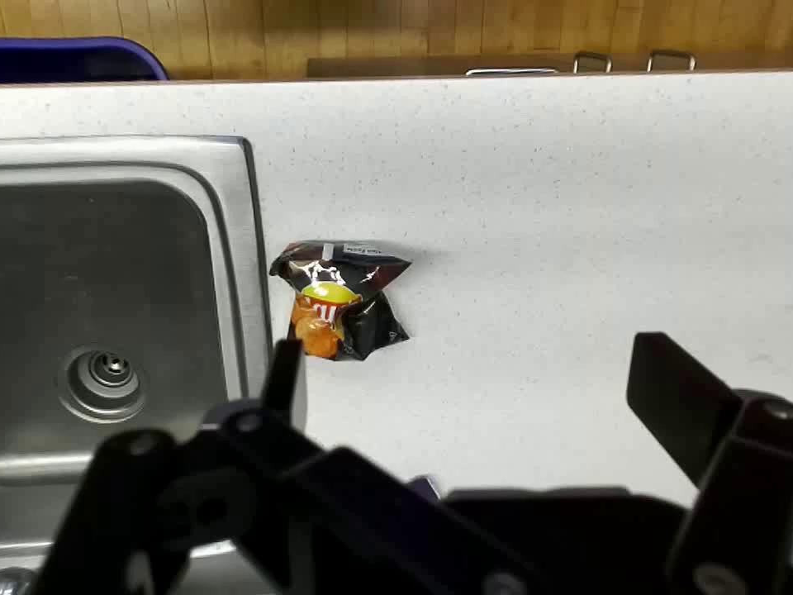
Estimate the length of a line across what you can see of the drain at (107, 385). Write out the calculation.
True size: about 9.0 cm
Edge pixels: (67, 385), (141, 385)
Apparent size = 141 - 67 = 74 px
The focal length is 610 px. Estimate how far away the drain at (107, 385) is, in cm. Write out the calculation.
Distance from the camera = focal length * true size / apparent size = 610 * 9.0 / 74 = 74.2 cm
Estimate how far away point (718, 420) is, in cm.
12.4
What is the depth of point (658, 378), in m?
0.14
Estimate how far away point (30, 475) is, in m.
0.78
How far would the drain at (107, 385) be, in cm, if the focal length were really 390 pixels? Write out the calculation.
Distance from the camera = focal length * true size / apparent size = 390 * 9.0 / 74 = 47.4 cm
